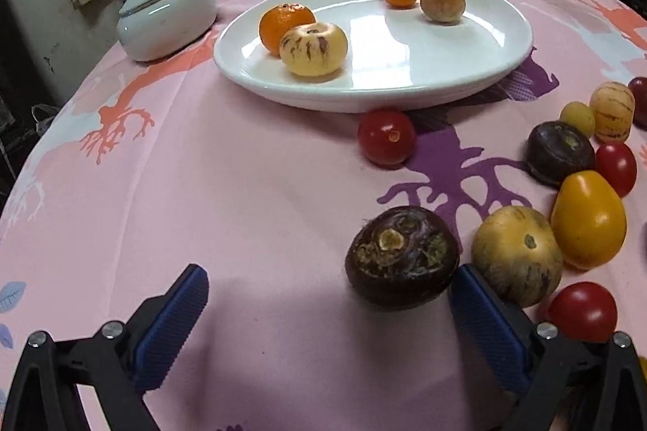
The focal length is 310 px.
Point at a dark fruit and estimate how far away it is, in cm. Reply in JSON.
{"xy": [402, 259], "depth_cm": 10.4}
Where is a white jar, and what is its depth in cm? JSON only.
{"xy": [172, 11], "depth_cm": 28.1}
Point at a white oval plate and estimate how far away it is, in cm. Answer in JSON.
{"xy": [405, 61], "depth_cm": 20.8}
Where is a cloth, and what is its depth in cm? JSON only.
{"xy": [297, 397], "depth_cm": 9.4}
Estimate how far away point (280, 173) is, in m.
0.164
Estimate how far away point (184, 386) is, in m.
0.099
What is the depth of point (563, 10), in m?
0.259
